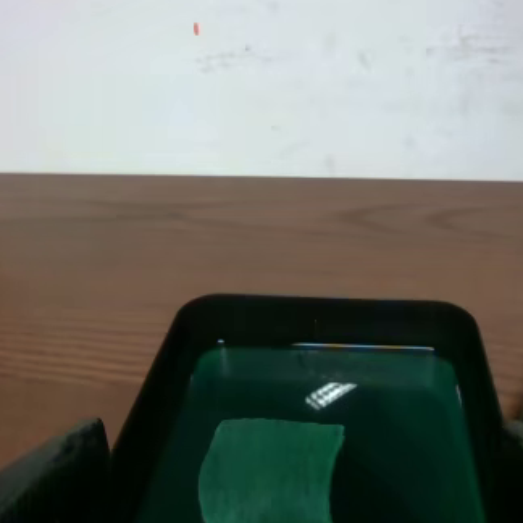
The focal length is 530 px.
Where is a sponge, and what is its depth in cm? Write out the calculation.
Location: (273, 480)
Opposite edges: (199, 485), (330, 485)
Apparent span = 330 - 199 = 131 px
True span ≈ 6.2 cm
Distance from the camera = focal length * true span / apparent span = 530 * 6.2 / 131 = 25.1 cm
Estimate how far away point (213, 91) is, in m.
0.567
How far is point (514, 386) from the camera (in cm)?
32.7
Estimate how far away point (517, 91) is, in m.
0.534
